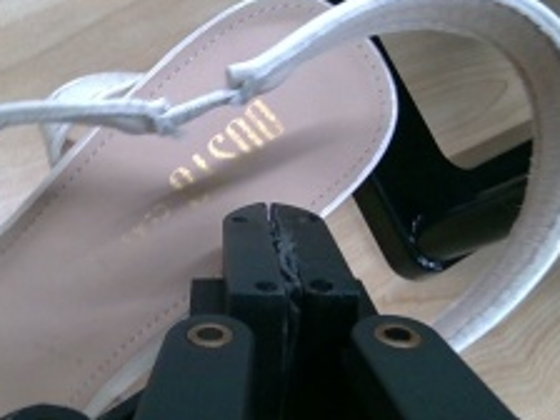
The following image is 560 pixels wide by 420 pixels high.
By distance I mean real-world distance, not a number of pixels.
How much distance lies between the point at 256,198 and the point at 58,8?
0.361 feet

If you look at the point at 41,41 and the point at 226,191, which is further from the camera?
the point at 41,41

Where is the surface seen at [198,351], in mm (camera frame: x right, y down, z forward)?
(-11, 19, 70)

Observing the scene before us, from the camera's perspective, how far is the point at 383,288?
0.20 m

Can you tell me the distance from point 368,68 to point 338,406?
7.3 cm

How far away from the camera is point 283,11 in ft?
0.39

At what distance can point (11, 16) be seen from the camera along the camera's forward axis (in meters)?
0.17

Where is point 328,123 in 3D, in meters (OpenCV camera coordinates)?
(0.010, -0.019, 0.122)

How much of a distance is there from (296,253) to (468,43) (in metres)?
0.22

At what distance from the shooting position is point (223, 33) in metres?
0.12

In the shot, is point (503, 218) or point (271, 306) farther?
point (503, 218)

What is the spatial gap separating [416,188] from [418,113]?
0.112 feet

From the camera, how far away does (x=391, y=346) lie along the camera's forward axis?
0.07 m

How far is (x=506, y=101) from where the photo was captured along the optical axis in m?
0.27

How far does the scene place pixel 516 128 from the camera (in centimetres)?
27.0

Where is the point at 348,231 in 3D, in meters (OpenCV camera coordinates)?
(0.025, 0.008, 0.206)

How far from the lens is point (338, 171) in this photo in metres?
0.12

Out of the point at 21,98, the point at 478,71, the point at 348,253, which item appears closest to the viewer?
the point at 21,98

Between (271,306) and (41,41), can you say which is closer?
(271,306)

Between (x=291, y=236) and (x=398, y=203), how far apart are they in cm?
11.1

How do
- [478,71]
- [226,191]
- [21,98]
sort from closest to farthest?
[226,191] → [21,98] → [478,71]

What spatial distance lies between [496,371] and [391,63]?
0.13 m

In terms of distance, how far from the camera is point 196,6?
20.6cm
